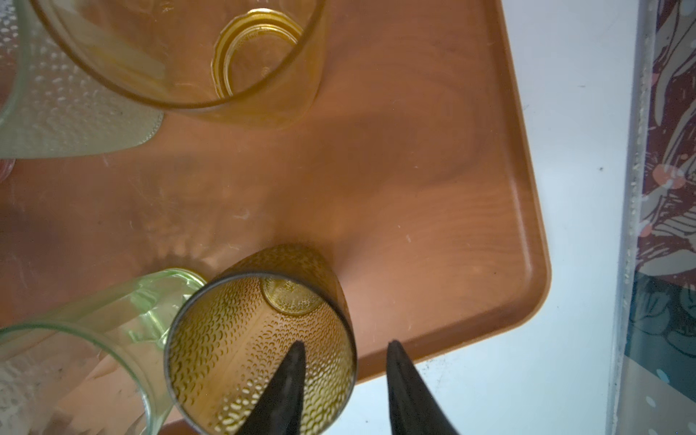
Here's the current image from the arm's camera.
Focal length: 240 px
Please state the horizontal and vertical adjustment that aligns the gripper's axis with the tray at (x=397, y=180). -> 3.6 centimetres right; 3.2 centimetres up
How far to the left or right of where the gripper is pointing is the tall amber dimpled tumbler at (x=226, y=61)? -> 7.1 centimetres left
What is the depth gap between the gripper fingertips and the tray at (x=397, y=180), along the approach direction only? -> 9.5 centimetres
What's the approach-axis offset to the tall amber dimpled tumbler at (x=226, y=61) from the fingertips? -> 11.1 centimetres
